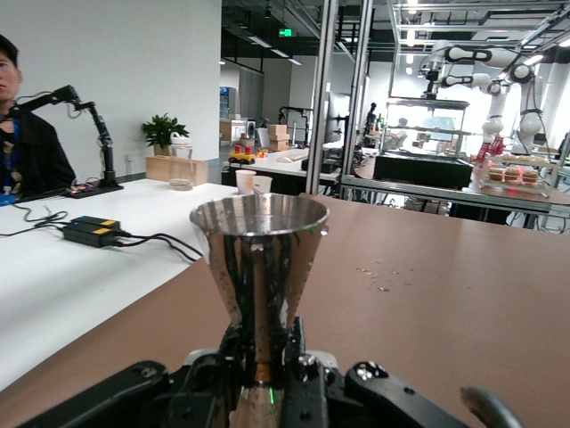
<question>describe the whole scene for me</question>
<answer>A black gripper at the bottom of the frame holds a shiny metal cup over a brown tabletop with a few small drops or specks on it. To the left is a white surface with black cables, a small black arm, a plant and part of a person in dark clothing. Behind that is an open lab or office space with metal framing, white robot arms and cardboard boxes.</answer>
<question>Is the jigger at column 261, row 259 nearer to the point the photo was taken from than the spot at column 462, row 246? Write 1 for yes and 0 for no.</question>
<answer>1</answer>
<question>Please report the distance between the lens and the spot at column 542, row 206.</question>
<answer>160.1 centimetres</answer>
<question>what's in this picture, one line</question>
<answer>A robot gripper holding a polished metal measuring cup at a table in a robotics workspace.</answer>
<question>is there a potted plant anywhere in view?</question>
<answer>Yes, there's a green one on the left, near the wall.</answer>
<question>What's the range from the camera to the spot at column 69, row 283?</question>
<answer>58.1 centimetres</answer>
